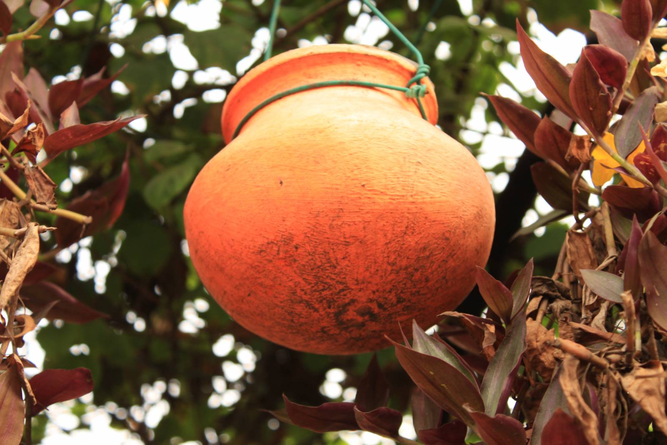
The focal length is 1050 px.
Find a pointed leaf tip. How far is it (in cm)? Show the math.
Pixel: (546, 73)
Endpoints: (516, 21), (575, 117)
Apparent span = √((575 − 516)² + (117 − 21)²) = 113 px
Actual span ≈ 6.1 cm
Depth = focal length × actual span ÷ apparent span = 1050 × 6.1 ÷ 113 = 56.7 cm
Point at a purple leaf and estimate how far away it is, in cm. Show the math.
Pixel: (503, 363)
Endpoints: (486, 412), (532, 271)
Apparent span = √((532 − 486)² + (412 − 271)²) = 148 px
Actual span ≈ 7.3 cm
Depth = focal length × actual span ÷ apparent span = 1050 × 7.3 ÷ 148 = 51.8 cm
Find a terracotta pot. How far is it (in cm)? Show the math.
Pixel: (337, 204)
Endpoints: (292, 53), (377, 349)
Apparent span = √((377 − 292)² + (349 − 53)²) = 308 px
Actual span ≈ 16.7 cm
Depth = focal length × actual span ÷ apparent span = 1050 × 16.7 ÷ 308 = 56.9 cm
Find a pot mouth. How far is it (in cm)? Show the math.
Pixel: (319, 72)
Endpoints: (229, 92), (427, 78)
Apparent span = √((427 − 229)² + (92 − 78)²) = 198 px
Actual span ≈ 12.2 cm
Depth = focal length × actual span ÷ apparent span = 1050 × 12.2 ÷ 198 = 64.7 cm
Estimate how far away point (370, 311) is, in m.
0.57
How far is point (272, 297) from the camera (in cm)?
57.3
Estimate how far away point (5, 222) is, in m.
0.55
